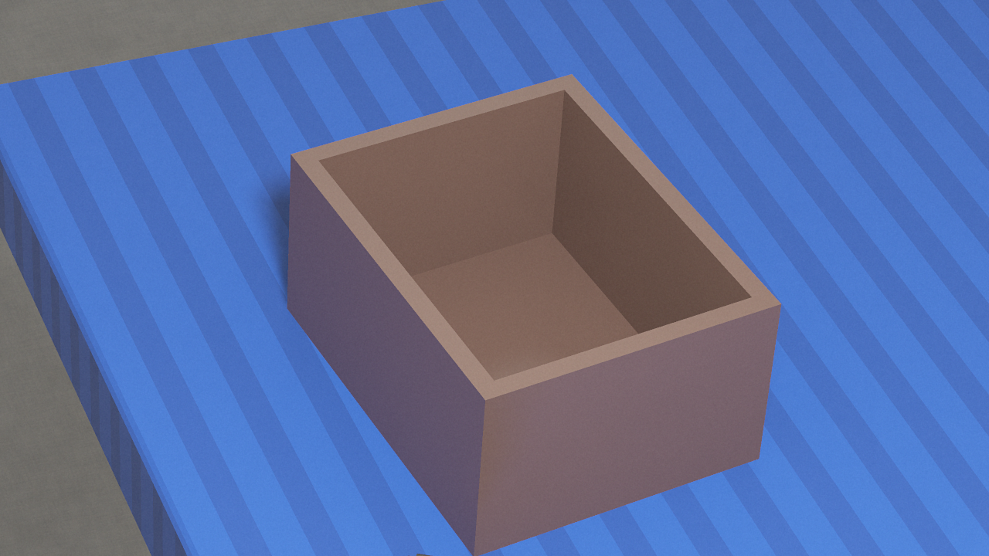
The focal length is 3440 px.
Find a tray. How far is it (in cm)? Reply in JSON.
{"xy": [524, 291], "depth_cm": 87.6}
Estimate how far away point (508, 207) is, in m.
0.881
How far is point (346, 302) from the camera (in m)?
0.833
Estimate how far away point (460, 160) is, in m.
0.862
